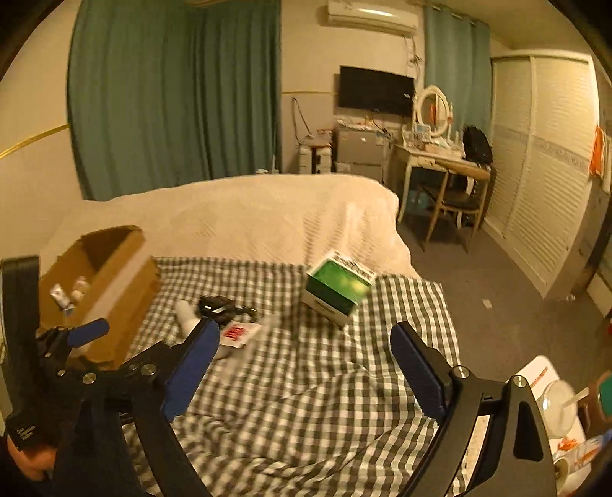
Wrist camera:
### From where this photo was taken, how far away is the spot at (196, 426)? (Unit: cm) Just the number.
22.0

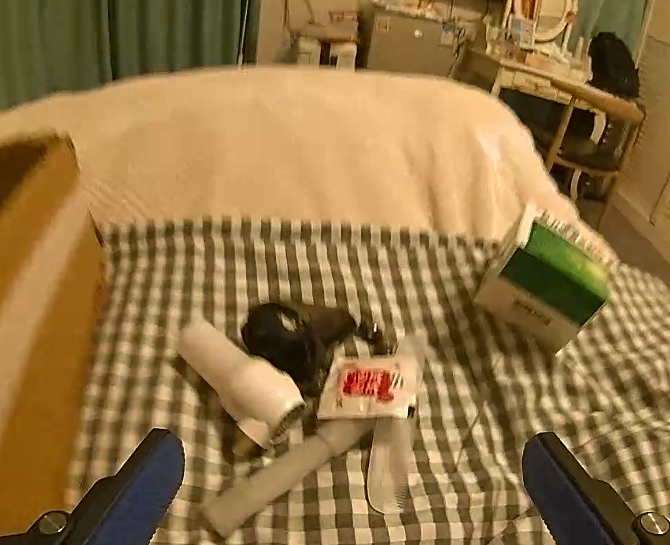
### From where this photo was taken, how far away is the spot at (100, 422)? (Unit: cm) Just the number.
23.3

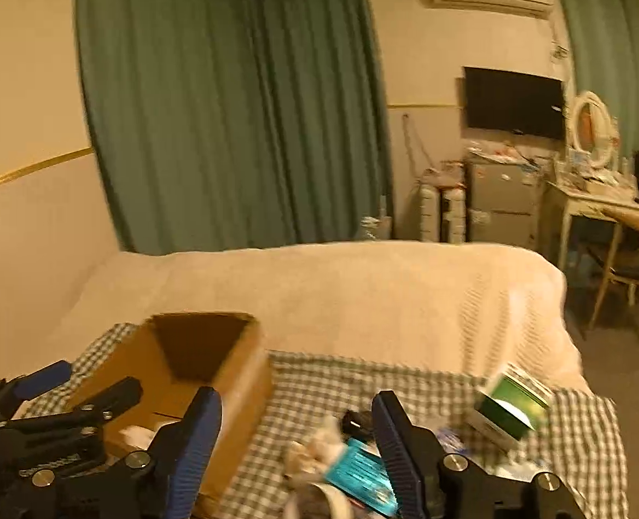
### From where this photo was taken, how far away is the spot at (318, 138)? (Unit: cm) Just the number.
244.4

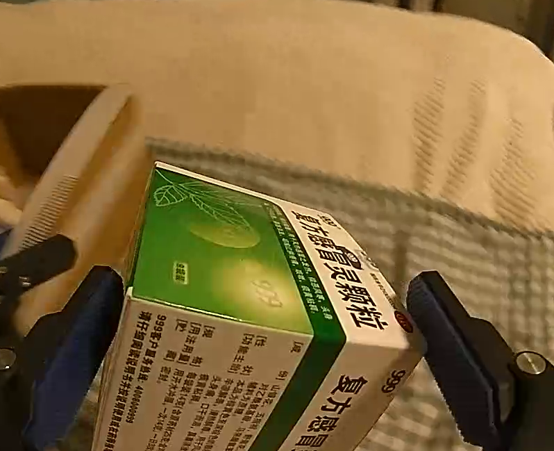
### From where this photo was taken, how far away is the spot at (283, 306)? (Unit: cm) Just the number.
9.4

